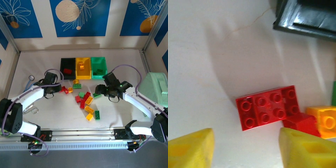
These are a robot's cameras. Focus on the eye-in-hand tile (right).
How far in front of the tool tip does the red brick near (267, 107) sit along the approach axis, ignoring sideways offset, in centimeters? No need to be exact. Roughly 4 cm
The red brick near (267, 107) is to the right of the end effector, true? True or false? True
